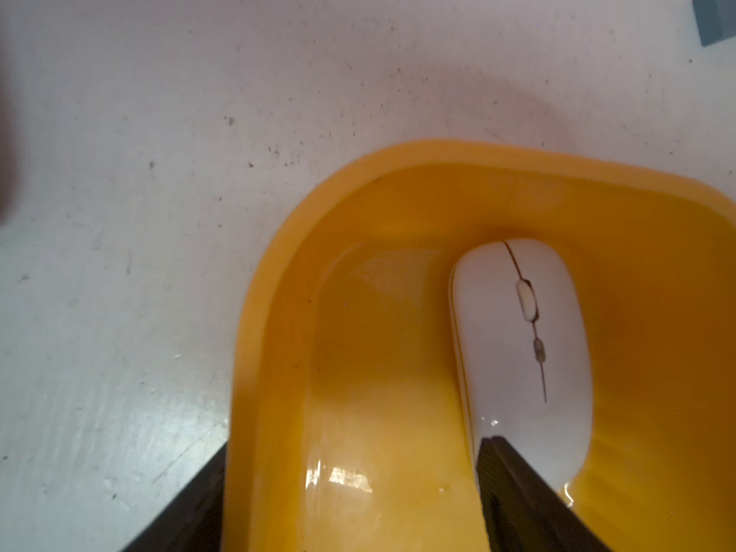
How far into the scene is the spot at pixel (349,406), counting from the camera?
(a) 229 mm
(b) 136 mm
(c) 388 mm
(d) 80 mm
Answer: b
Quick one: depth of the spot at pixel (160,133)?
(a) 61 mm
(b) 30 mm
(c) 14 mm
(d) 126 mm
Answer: d
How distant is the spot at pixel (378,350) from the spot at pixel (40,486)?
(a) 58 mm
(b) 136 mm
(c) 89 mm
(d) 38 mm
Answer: b
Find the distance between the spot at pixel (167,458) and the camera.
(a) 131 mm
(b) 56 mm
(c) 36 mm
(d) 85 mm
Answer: a
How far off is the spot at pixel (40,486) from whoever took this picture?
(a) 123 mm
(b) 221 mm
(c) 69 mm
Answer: a
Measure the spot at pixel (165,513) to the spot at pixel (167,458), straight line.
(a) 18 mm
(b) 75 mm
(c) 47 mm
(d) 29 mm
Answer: b
